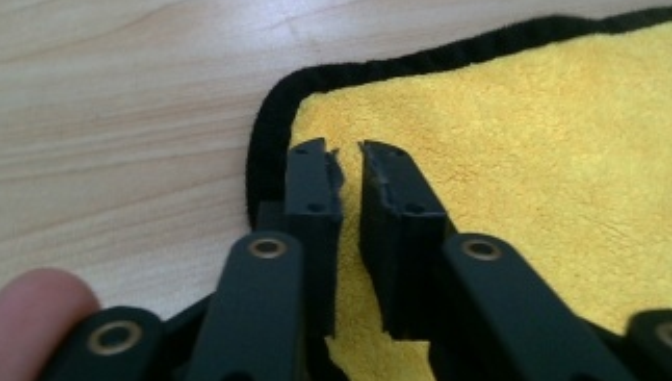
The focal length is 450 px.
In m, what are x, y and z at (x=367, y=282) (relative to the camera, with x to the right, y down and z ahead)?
(0.006, 0.019, 0.096)

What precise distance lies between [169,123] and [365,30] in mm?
72

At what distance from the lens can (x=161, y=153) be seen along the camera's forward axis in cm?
11.9

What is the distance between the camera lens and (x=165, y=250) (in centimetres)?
10.7

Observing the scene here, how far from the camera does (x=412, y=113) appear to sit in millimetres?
125

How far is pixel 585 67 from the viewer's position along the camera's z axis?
153 mm

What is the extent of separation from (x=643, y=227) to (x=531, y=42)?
0.073 meters

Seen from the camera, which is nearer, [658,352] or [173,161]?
[658,352]

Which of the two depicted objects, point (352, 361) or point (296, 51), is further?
point (296, 51)

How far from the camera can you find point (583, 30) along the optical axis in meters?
0.164

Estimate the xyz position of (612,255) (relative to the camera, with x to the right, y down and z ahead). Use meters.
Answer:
(0.061, 0.014, 0.106)

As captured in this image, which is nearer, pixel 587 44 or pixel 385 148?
pixel 385 148

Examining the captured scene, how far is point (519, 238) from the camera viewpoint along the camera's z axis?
0.344ft

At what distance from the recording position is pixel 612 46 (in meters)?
0.159

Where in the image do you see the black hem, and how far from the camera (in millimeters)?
(269,119), 119 millimeters

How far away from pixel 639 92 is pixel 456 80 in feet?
0.211

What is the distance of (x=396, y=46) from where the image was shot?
0.148m

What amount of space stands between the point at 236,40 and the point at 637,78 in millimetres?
133
